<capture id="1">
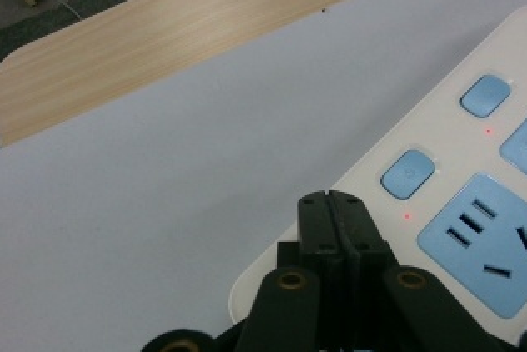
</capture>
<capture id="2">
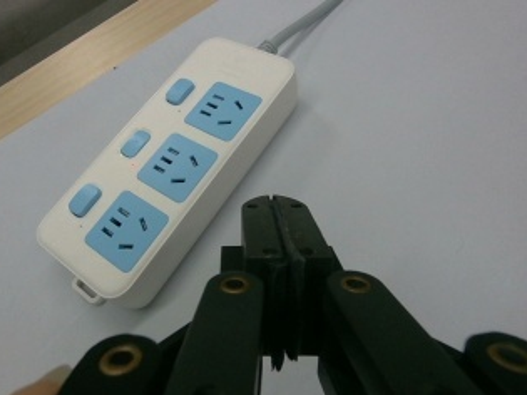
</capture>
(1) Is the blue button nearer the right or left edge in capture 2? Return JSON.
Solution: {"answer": "left"}
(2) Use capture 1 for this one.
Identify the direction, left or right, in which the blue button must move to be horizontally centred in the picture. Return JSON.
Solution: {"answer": "left"}
